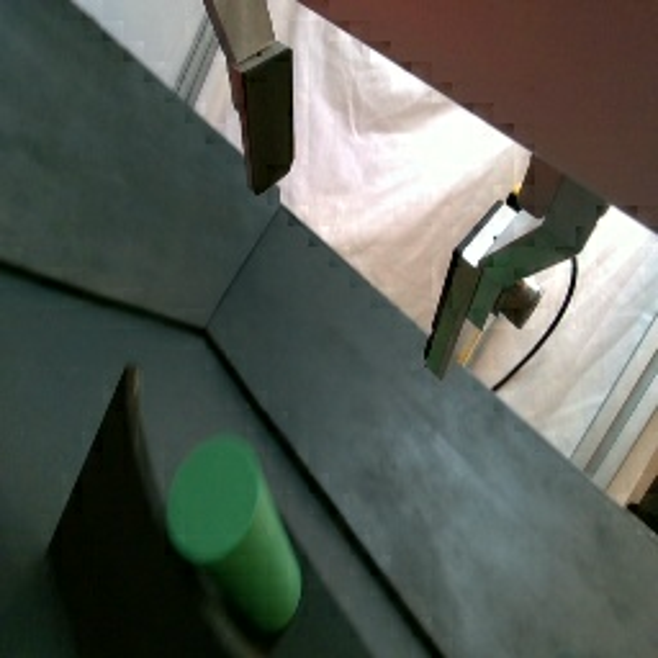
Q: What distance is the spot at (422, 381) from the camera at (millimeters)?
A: approx. 434 mm
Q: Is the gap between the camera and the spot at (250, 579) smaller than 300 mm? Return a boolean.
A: true
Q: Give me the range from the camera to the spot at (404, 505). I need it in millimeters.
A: approx. 356 mm
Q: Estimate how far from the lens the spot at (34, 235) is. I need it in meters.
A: approx. 0.323 m
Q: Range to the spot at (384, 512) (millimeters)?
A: approx. 352 mm
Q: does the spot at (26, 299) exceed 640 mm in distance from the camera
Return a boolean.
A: false
